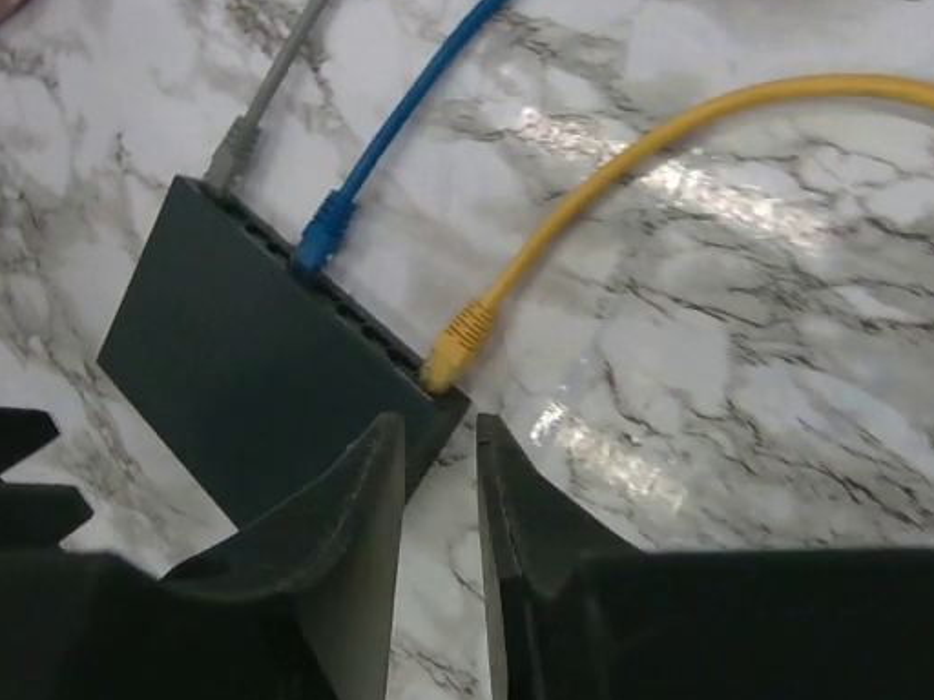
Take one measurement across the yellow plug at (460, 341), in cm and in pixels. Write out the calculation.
True size ~ 3.6 cm
Edges: (425, 389), (486, 307)
Apparent size = sqrt((486 - 425)**2 + (389 - 307)**2) = 102 px
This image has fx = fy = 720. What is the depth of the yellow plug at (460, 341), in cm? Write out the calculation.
Depth = focal length * true size / apparent size = 720 * 3.6 / 102 = 25.4 cm
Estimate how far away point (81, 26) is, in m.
0.371
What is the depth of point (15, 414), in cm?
27.2
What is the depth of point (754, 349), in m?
0.211
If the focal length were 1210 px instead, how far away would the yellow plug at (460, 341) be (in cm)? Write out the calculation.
Depth = focal length * true size / apparent size = 1210 * 3.6 / 102 = 42.7 cm
